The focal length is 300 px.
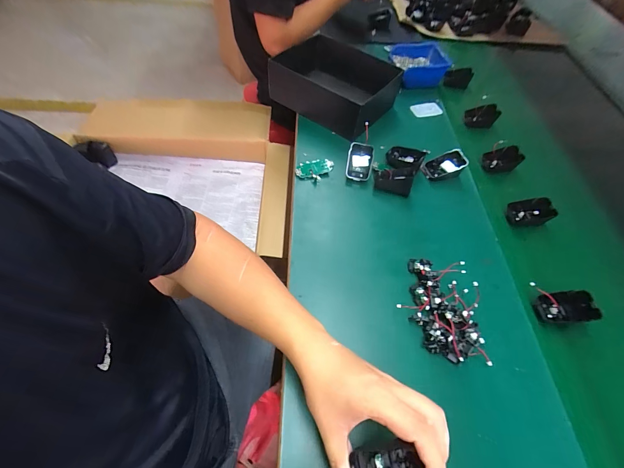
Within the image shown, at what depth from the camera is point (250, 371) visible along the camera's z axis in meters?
0.496

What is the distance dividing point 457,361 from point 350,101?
1.498 feet

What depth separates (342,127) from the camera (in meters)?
0.616

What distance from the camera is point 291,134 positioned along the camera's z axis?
1021 millimetres

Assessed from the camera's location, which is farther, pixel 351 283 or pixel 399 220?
pixel 399 220

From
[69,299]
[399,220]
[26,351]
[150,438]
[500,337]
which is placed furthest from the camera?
[399,220]

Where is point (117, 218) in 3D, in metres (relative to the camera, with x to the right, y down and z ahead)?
(-0.184, -0.015, 0.280)

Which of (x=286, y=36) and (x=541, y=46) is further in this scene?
(x=541, y=46)

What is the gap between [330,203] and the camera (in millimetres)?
528

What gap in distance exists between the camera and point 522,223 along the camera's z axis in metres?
0.518

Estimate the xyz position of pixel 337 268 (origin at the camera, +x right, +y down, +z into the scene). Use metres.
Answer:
(0.040, 0.055, 0.467)

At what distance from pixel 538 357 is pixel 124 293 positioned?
0.519 metres

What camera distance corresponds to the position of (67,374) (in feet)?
0.776

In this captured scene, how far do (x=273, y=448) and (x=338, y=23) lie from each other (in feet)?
3.879

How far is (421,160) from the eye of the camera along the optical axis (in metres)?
0.540

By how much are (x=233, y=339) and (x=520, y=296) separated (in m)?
0.461

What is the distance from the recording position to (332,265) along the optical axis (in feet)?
1.540

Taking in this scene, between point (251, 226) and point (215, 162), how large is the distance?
0.774 feet

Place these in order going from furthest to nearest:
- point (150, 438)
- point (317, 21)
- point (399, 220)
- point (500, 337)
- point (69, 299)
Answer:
1. point (317, 21)
2. point (399, 220)
3. point (500, 337)
4. point (150, 438)
5. point (69, 299)

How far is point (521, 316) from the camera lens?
0.434 m

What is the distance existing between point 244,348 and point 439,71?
0.729 meters

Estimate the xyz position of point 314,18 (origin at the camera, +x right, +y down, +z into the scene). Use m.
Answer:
(0.006, -0.581, 0.798)

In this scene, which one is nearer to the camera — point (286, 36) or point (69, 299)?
point (69, 299)
